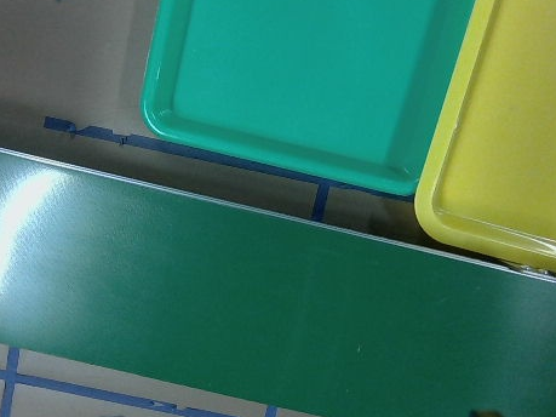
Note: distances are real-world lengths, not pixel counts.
1. What distance is there between point (435, 95) and point (499, 366)?
22.5cm
2. I want to know how far point (523, 26) is from the camera.
48.1cm
3. distance camera point (63, 199)
42.0cm
